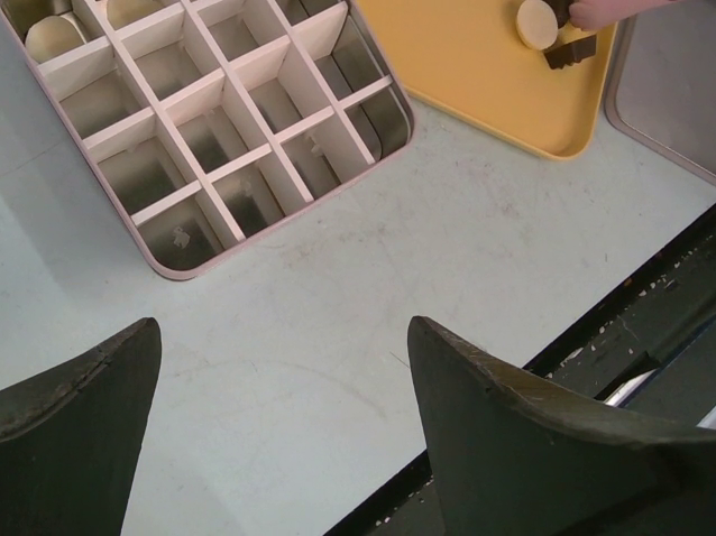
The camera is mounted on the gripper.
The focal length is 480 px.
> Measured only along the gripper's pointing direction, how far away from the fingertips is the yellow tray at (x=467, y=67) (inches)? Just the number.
10.9
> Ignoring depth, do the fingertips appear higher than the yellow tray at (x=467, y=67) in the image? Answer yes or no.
no
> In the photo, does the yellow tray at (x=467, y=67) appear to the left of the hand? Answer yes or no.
no
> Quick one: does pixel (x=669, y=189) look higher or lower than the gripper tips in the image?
higher
